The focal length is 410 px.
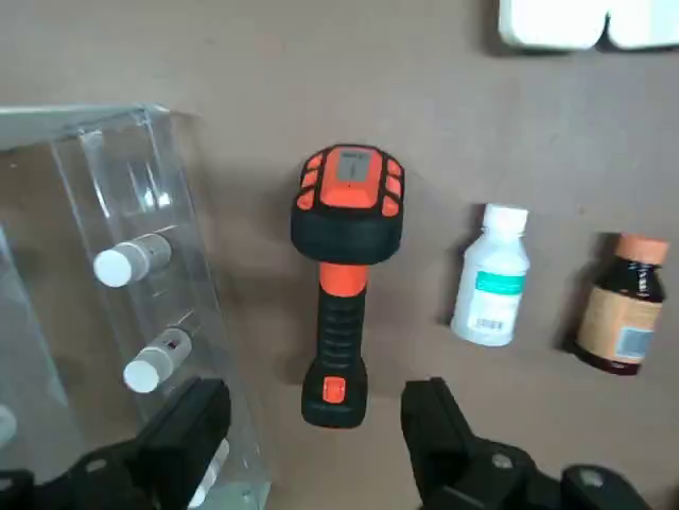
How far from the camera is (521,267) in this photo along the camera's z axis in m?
0.283

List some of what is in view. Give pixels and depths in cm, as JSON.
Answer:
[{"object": "white bottle", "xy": [493, 282], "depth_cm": 28.5}, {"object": "brown bottle", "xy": [624, 312], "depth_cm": 28.6}, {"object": "scanner", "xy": [346, 203], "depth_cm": 24.1}]

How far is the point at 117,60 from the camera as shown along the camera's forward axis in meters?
0.302

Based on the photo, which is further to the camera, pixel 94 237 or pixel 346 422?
pixel 94 237

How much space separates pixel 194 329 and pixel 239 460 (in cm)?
13.6

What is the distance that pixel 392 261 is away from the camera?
32.9 cm

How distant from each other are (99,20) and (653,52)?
1.285 feet

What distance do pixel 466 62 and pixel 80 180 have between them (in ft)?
1.015

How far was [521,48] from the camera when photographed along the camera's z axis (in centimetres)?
28.0

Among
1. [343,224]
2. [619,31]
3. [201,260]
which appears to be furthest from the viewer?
[201,260]

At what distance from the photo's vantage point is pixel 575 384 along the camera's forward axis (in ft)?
1.131

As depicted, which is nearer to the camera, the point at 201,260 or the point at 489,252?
the point at 489,252

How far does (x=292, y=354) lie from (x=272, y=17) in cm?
26.2

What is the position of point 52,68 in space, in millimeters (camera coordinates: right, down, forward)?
(-219, -144, 306)

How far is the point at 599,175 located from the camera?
0.302m

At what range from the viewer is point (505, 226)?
0.931 ft

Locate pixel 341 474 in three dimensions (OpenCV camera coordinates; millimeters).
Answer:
(-2, 201, 383)

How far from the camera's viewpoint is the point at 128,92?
0.308m
